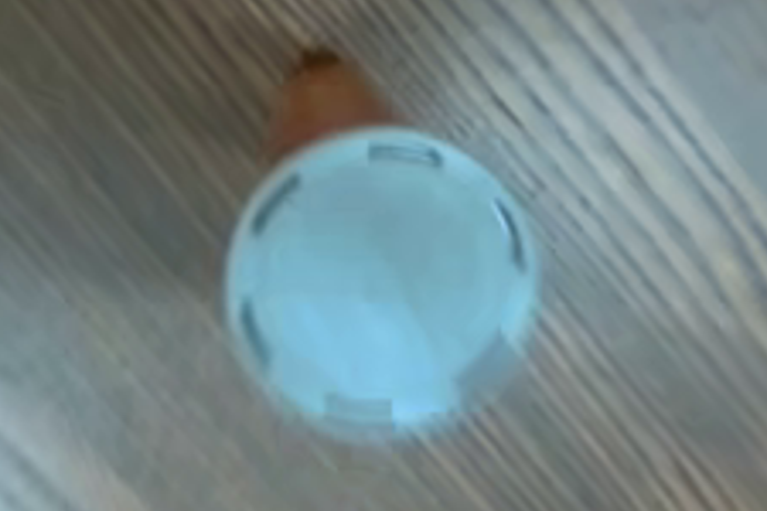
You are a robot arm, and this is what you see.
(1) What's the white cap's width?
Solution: 1.4 in
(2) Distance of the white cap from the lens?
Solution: 4.7 in
